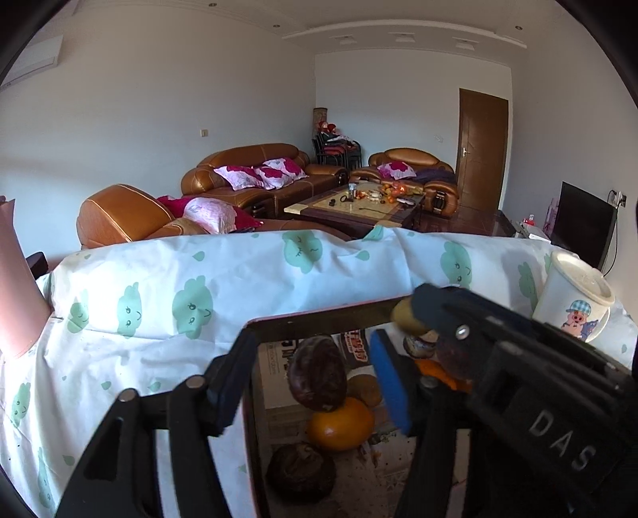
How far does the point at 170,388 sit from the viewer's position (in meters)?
0.16

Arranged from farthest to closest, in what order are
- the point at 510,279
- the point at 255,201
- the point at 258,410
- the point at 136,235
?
the point at 255,201 > the point at 136,235 > the point at 510,279 > the point at 258,410

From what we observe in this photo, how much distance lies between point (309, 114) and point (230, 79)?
1.85m

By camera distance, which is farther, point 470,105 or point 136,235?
point 470,105

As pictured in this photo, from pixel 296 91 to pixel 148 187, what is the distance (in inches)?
114.68

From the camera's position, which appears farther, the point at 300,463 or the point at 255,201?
the point at 255,201

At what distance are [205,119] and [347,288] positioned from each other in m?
2.90

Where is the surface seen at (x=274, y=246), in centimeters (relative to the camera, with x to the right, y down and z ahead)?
(-3.8, -2.7, 24.2)

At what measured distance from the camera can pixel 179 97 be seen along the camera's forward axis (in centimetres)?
177.9

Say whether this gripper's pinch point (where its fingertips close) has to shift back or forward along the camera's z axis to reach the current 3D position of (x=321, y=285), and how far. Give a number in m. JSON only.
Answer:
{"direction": "forward", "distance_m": 0.093}

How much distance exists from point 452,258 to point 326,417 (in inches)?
8.39

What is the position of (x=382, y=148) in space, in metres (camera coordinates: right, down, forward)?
(1.219, -2.137, 3.697)

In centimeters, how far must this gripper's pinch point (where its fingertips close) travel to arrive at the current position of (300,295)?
10.0

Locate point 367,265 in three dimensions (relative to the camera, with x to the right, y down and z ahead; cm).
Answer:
(5.3, -0.7, 22.8)

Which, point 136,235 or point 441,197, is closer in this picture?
point 136,235

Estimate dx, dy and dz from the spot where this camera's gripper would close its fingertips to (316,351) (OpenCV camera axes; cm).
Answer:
(0.3, 0.9, 0.0)

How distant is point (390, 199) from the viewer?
1773 mm

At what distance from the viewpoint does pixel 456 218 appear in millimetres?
2951

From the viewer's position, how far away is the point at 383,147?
3667 mm

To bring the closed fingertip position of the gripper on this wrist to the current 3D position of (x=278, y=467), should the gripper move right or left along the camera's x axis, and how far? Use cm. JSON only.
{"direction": "left", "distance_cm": 1.7}

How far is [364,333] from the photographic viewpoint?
0.21 metres

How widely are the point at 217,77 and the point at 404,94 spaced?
292.9 centimetres

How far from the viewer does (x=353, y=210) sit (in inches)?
62.22

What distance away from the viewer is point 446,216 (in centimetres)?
278.9

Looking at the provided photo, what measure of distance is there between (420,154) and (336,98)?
1.86 metres

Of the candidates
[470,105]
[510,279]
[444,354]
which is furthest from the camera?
[470,105]

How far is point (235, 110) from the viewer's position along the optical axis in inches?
97.26
